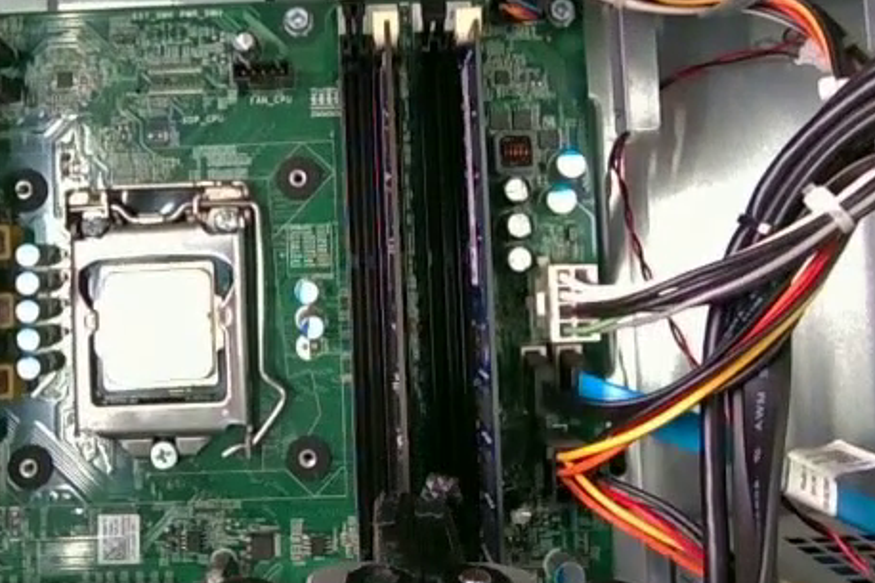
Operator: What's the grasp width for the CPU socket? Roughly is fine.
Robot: 0.05 m
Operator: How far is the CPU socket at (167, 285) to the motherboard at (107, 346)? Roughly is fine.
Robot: 0.02 m
